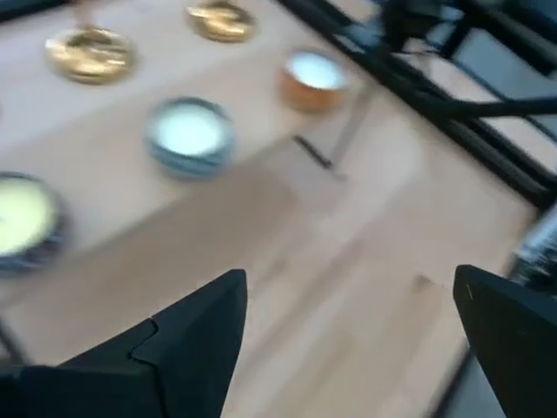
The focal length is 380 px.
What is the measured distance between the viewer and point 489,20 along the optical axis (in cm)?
76.8

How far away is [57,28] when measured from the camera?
56.2cm

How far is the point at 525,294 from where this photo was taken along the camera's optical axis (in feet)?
0.254

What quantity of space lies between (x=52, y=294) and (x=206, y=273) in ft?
0.481

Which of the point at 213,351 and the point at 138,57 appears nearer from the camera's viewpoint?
the point at 213,351

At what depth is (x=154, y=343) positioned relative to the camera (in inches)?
2.61

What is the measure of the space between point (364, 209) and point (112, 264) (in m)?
0.313

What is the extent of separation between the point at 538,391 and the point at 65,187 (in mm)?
300

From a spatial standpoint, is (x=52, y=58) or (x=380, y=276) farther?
(x=380, y=276)

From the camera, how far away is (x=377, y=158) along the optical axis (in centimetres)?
56.6

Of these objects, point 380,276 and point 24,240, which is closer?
point 24,240

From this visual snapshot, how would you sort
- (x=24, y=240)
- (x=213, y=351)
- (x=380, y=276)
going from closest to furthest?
(x=213, y=351) → (x=24, y=240) → (x=380, y=276)

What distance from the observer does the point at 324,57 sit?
371mm

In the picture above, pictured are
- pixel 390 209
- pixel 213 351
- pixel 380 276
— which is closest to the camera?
pixel 213 351

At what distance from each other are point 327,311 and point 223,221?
0.530ft

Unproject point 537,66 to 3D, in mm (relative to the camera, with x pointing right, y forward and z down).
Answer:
(548, 757, -302)

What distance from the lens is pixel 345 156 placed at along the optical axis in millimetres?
554

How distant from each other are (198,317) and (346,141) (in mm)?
522

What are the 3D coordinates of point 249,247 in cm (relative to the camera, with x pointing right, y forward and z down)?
(-3.3, 45.2, 4.6)

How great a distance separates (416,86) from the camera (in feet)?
2.095

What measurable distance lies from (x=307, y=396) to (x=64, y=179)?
0.296 m

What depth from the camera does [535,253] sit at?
52.3 centimetres

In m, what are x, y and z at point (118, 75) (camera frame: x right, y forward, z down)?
(-0.138, 0.345, -0.116)
